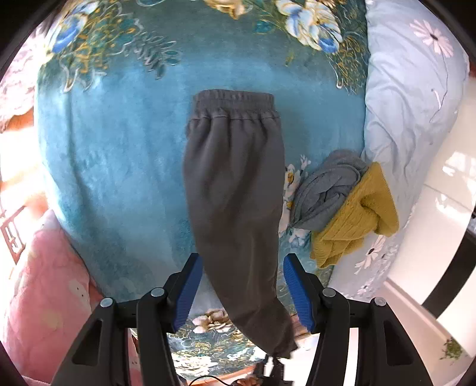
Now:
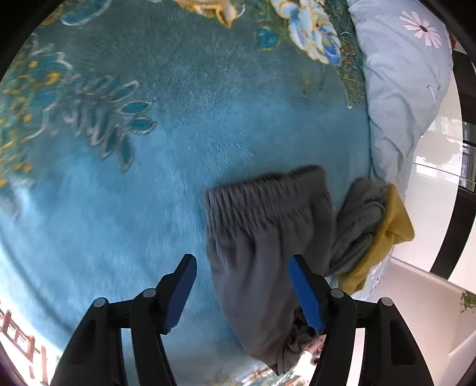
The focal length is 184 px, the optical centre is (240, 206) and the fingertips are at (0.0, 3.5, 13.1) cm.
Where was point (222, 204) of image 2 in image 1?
[198, 98]
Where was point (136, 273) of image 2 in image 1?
[140, 136]
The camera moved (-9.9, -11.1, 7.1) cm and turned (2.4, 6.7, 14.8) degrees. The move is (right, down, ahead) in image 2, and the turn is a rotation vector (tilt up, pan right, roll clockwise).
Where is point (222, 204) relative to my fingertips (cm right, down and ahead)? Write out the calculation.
Match in image 1: (198, 98)
Lens distortion: too large to triangulate
Depth ≈ 15.6 cm
Right of the camera = (x - centre x) · depth / focal length = (222 - 240) · 15.6 / 184 = -1.5 cm
Down from the camera = (y - centre y) · depth / focal length = (204 - 206) · 15.6 / 184 = -0.2 cm
From the fingertips = (right, down, depth) - fingertips = (-1.5, -0.2, 15.6) - (0.0, 3.5, 13.1) = (-1.5, -3.7, 2.5) cm
Between the fingers? no
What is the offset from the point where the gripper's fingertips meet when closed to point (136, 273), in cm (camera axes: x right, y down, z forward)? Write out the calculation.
Match in image 1: (140, 136)
Lens distortion: too large to triangulate
Depth ≈ 14.1 cm
Right of the camera ≈ -9.5 cm
Down from the camera ≈ 6.1 cm
From the fingertips = (right, down, depth) - fingertips = (-9.5, 6.1, 14.1) - (0.0, 3.5, 13.1) = (-9.5, 2.6, 1.0) cm
Between the fingers? no
